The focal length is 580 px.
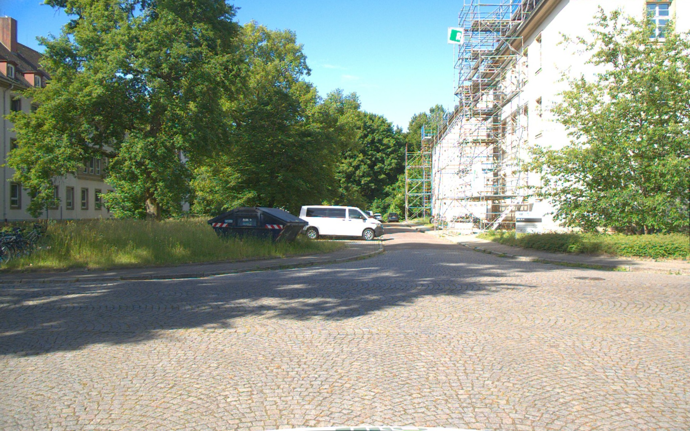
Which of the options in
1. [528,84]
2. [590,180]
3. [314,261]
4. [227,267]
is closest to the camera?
[227,267]

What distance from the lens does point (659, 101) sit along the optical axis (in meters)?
21.0

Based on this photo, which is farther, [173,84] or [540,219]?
[173,84]

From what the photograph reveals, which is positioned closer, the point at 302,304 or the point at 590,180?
the point at 302,304

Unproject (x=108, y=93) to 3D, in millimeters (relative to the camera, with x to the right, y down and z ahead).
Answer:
(-14108, -6580, 33772)

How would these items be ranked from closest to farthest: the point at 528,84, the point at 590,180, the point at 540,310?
1. the point at 540,310
2. the point at 590,180
3. the point at 528,84

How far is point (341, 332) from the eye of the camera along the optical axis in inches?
287

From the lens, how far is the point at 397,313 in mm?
8829

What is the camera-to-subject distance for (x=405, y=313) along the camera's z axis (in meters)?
8.84

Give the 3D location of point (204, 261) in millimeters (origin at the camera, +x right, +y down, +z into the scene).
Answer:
(-4583, 1482, 18175)

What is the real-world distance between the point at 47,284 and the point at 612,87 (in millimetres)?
20330

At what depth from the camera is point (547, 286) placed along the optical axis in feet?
38.6

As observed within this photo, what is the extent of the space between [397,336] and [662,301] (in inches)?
217

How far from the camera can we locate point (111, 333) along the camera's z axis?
7.52 m

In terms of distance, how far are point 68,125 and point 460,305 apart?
3316 cm

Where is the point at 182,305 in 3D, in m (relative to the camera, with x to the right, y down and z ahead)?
(-2.79, 1.47, 9.63)

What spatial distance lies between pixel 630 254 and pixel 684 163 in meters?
3.84

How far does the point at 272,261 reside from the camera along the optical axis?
1886 cm

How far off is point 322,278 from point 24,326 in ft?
21.6

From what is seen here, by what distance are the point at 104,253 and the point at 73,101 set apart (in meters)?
21.3

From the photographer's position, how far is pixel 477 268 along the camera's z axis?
16.0 m

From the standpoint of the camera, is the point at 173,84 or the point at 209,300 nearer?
the point at 209,300

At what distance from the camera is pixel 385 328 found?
7715 mm
